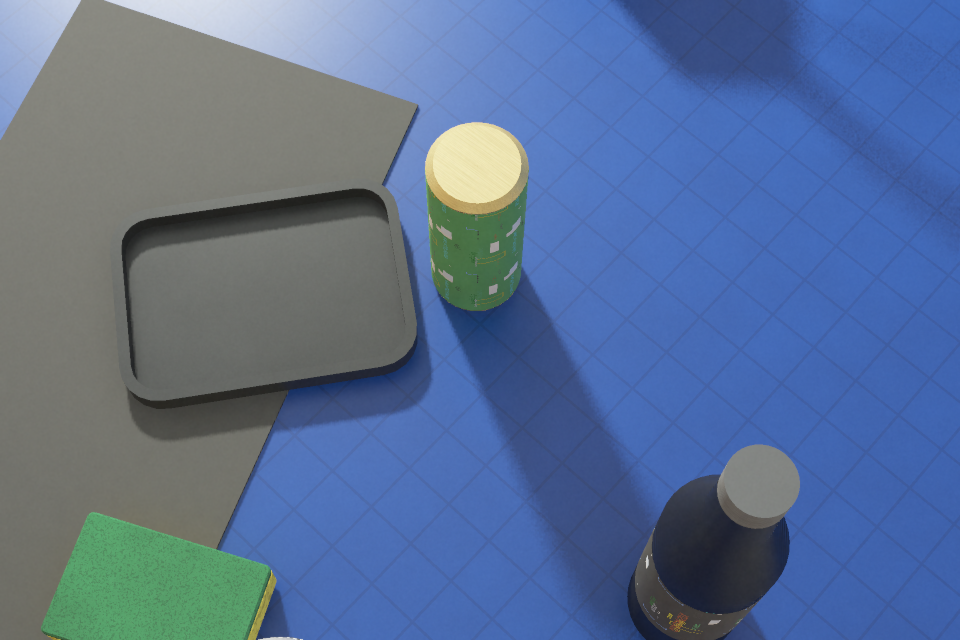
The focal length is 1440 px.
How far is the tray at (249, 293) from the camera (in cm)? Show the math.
Physical span ≈ 17.0 cm
Edges: (115, 315), (407, 269)
Span in pixels = sqrt((407 - 115)^2 + (315 - 269)^2) = 296 px
Distance = focal length * physical span / span in pixels = 1440 * 17.0 / 296 = 82.7 cm
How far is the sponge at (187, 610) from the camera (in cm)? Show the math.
Physical span ≈ 10.6 cm
Edges: (64, 572), (257, 632)
Span in pixels = sqrt((257 - 64)^2 + (632 - 572)^2) = 202 px
Distance = focal length * physical span / span in pixels = 1440 * 10.6 / 202 = 75.6 cm
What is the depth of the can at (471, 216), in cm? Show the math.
Physical span ≈ 5.0 cm
Edges: (428, 216), (524, 216)
Span in pixels = 524 - 428 = 96 px
Distance = focal length * physical span / span in pixels = 1440 * 5.0 / 96 = 75.0 cm
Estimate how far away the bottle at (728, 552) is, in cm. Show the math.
Physical span ≈ 5.9 cm
Edges: (658, 519), (779, 576)
Span in pixels = sqrt((779 - 658)^2 + (576 - 519)^2) = 134 px
Distance = focal length * physical span / span in pixels = 1440 * 5.9 / 134 = 63.4 cm
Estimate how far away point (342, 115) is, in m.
0.893
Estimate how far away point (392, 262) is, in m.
0.851
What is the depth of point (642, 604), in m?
0.733
